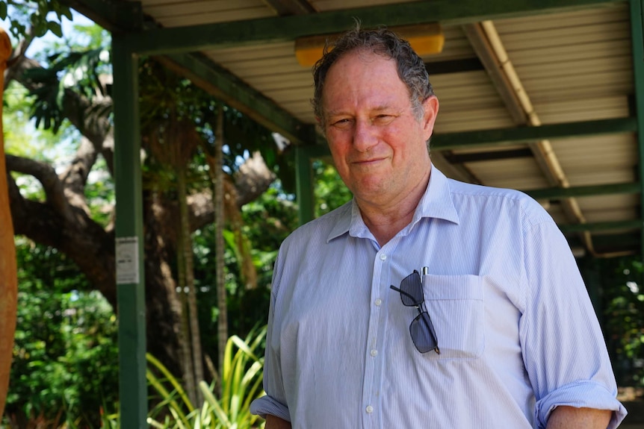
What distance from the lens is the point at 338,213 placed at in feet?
6.56

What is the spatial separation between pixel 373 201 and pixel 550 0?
262 centimetres

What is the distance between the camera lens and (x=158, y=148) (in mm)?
7664

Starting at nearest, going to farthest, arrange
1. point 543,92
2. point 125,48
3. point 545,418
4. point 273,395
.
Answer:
point 545,418 → point 273,395 → point 125,48 → point 543,92

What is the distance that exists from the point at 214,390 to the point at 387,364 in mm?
8075

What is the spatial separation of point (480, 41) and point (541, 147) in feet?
11.5

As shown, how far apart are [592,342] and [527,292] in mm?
145

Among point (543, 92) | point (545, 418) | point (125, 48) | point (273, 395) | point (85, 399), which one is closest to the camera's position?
point (545, 418)

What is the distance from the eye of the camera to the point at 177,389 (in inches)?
223

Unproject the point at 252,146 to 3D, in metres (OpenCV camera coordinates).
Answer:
(-0.67, -0.65, 8.74)

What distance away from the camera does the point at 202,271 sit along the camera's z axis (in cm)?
1259

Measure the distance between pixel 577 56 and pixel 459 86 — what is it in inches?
35.8

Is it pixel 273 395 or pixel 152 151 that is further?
pixel 152 151

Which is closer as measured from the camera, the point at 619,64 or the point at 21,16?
the point at 619,64

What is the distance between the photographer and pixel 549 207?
12.7 meters

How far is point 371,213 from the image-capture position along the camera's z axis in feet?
6.17

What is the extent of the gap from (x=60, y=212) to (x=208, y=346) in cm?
341

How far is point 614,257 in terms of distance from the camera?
17938 mm

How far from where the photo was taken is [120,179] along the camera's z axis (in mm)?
4578

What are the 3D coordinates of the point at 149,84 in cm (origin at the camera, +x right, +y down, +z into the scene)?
(-142, -106, 744)

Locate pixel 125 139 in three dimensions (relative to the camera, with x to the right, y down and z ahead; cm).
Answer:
(-99, -38, 458)

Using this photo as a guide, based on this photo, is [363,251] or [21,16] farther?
[21,16]

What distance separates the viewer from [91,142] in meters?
9.37
